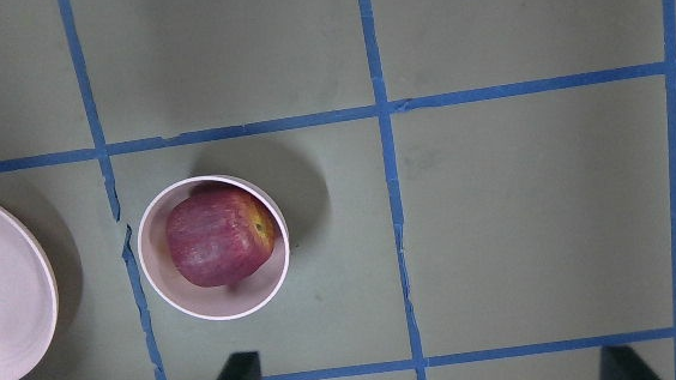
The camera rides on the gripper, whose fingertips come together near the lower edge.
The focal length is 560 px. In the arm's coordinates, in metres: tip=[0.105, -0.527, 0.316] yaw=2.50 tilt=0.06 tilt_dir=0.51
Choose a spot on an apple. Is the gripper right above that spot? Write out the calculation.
Apple: pixel (219, 230)
Where the gripper would land: (411, 169)
Error right in the picture ≈ -0.148 m
Error up in the picture ≈ -0.033 m
Picture right, in the arm's axes = (cos(yaw), sin(yaw)) = (cos(2.50), sin(2.50)) = (-0.801, 0.598)
Picture up, in the arm's axes = (-sin(yaw), cos(yaw)) = (-0.598, -0.801)
Move = error right × picture right + error up × picture up = -0.148 × (-0.801, 0.598) + (-0.033) × (-0.598, -0.801) = (0.138, -0.062) m
New position = tip + move = (0.105, -0.527) + (0.138, -0.062) = (0.243, -0.589) m
Length of the move = √(0.138² + (-0.062)²) = 0.151 m
Lined up (within 0.02 m)? 0.151 ≥ 0.02, so no
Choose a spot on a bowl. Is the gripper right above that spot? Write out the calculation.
Bowl: pixel (228, 302)
Where the gripper would land: (411, 169)
Error right in the picture ≈ -0.158 m
Error up in the picture ≈ -0.106 m
Picture right, in the arm's axes = (cos(yaw), sin(yaw)) = (cos(2.50), sin(2.50)) = (-0.801, 0.598)
Picture up, in the arm's axes = (-sin(yaw), cos(yaw)) = (-0.598, -0.801)
Move = error right × picture right + error up × picture up = -0.158 × (-0.801, 0.598) + (-0.106) × (-0.598, -0.801) = (0.190, -0.010) m
New position = tip + move = (0.105, -0.527) + (0.190, -0.010) = (0.295, -0.537) m
Length of the move = √(0.190² + (-0.010)²) = 0.190 m
Lined up (within 0.02 m)? 0.190 ≥ 0.02, so no
